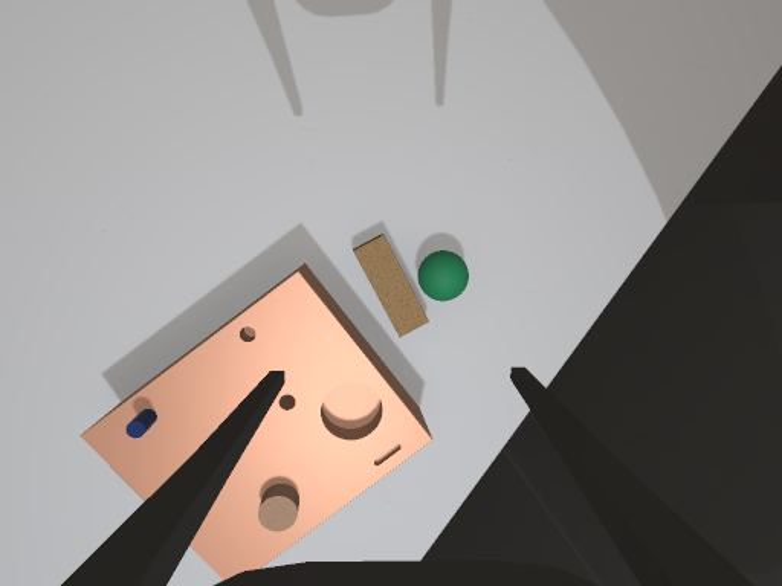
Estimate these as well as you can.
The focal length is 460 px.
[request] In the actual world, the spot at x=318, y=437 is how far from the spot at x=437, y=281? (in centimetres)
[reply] 15.3 cm
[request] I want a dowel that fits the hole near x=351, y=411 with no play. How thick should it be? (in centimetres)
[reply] 4.8 cm
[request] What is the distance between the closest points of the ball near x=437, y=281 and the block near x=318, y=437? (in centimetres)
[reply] 6.6 cm
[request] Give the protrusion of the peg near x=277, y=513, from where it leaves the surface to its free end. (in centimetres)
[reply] 1.7 cm
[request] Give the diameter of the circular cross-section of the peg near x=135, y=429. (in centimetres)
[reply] 1.3 cm
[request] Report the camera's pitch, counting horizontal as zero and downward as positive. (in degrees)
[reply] 79 degrees
